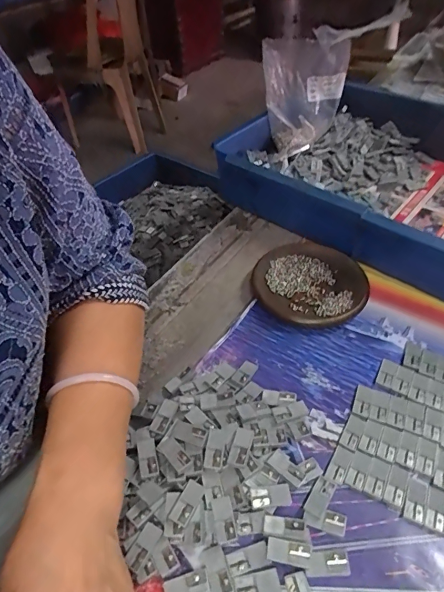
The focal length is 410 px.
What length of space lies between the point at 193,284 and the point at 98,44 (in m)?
1.901

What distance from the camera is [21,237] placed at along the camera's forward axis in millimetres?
230

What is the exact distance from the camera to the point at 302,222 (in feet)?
1.497

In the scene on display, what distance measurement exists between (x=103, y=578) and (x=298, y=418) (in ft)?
0.559

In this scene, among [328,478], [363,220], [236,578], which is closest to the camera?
[236,578]

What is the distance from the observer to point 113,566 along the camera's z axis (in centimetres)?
22.9

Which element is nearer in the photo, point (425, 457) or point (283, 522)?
point (283, 522)

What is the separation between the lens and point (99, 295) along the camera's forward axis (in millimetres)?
315

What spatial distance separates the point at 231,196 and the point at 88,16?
6.042 ft

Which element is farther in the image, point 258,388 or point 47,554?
point 258,388

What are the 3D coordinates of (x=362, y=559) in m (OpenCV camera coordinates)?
(0.091, 0.169, 0.262)

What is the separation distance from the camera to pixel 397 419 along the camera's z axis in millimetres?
325

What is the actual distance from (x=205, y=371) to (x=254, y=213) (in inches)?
9.57

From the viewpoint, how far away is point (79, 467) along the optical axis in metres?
0.246

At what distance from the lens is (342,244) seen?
437 millimetres

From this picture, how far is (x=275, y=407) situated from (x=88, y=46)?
2124 millimetres

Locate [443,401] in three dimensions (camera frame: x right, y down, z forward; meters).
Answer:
(0.181, 0.087, 0.334)

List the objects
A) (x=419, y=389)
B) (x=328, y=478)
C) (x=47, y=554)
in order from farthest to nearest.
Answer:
(x=419, y=389) → (x=328, y=478) → (x=47, y=554)

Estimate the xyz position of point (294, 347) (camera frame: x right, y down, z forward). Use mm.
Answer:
(68, 48, 382)

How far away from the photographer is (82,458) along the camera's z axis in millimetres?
250

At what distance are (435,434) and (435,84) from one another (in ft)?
2.599

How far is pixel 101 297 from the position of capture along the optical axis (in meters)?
0.317

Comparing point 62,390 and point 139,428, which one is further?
point 139,428
